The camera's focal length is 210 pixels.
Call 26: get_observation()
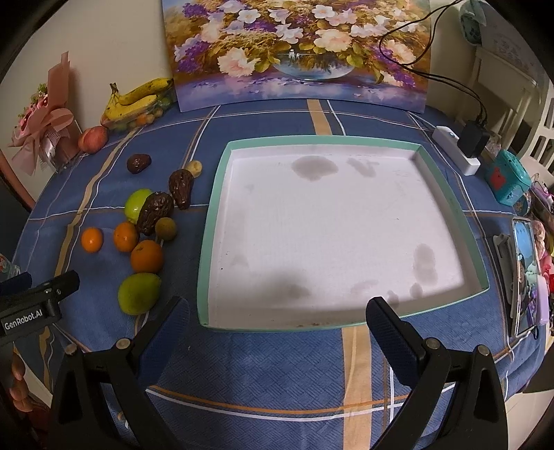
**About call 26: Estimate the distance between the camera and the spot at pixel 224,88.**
The depth of the spot at pixel 224,88 is 37.0 centimeters.

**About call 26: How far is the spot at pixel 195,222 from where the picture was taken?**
The range from the camera to the spot at pixel 195,222 is 23.5 centimeters.

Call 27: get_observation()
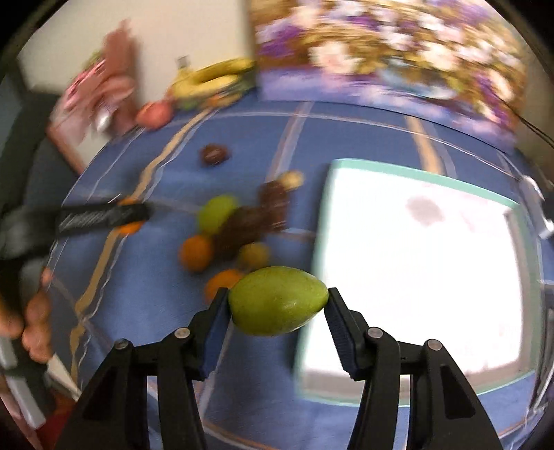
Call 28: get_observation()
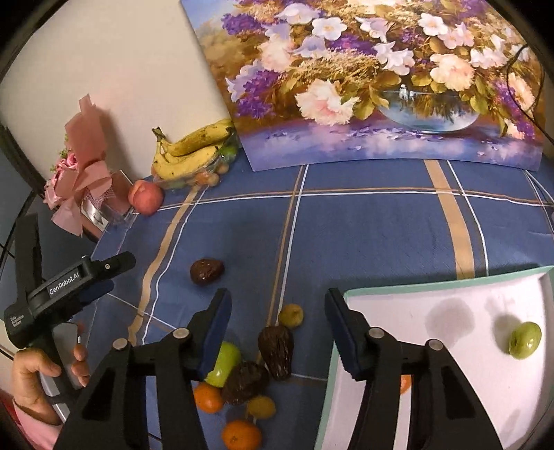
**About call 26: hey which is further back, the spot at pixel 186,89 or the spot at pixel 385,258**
Of the spot at pixel 186,89 and the spot at pixel 385,258, the more distant from the viewpoint is the spot at pixel 186,89.

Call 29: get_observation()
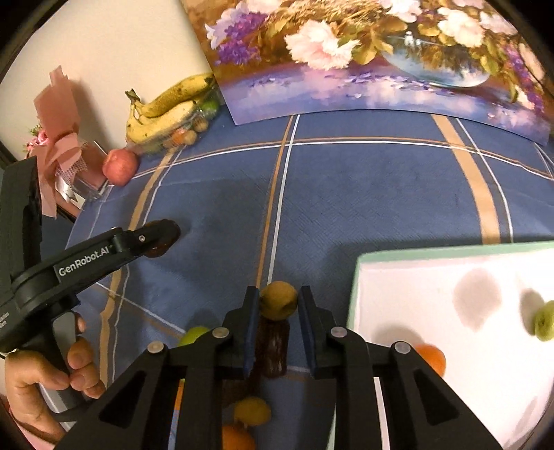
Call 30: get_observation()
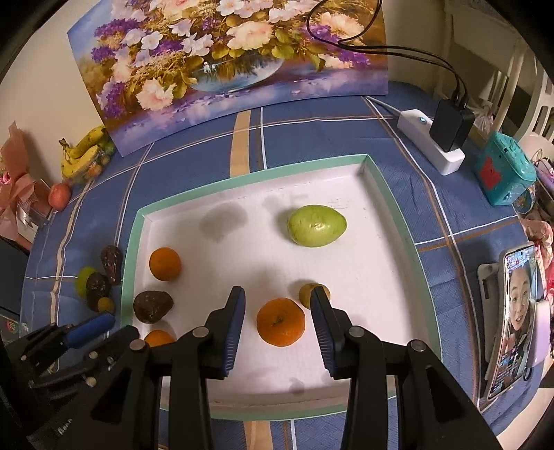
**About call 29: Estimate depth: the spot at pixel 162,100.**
The distance from the camera to the spot at pixel 162,100 is 27.2 centimeters.

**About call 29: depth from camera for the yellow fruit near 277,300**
The distance from the camera to the yellow fruit near 277,300 is 11.8 centimeters.

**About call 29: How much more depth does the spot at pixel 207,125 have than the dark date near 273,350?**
Subtracting the depth of the dark date near 273,350 from that of the spot at pixel 207,125 gives 18.9 centimeters.

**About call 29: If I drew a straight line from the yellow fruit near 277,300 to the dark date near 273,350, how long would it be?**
The yellow fruit near 277,300 and the dark date near 273,350 are 4.2 centimeters apart.

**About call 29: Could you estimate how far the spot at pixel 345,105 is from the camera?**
From where the picture was taken, the spot at pixel 345,105 is about 23.2 centimeters away.

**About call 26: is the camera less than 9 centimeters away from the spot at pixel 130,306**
Nope.

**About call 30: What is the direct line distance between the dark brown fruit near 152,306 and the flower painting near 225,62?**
Going straight from the dark brown fruit near 152,306 to the flower painting near 225,62 covers 37.7 centimeters.

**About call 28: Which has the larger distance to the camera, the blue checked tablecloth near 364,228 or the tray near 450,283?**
Of the blue checked tablecloth near 364,228 and the tray near 450,283, the camera is farther from the blue checked tablecloth.

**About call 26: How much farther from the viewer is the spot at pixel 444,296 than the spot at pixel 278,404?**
Seen from the camera, the spot at pixel 444,296 lies further off than the spot at pixel 278,404 by about 3.1 centimeters.

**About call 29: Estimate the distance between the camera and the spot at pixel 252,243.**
Looking through the camera, the spot at pixel 252,243 is about 19.2 centimeters away.

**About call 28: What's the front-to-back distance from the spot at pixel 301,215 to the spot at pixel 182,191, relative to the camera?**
The depth of the spot at pixel 182,191 exceeds that of the spot at pixel 301,215 by 16.0 centimeters.

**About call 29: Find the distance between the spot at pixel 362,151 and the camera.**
The spot at pixel 362,151 has a depth from the camera of 19.8 centimeters.

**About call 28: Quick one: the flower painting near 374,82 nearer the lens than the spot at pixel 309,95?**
Yep.

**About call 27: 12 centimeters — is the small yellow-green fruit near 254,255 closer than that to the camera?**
Nope.

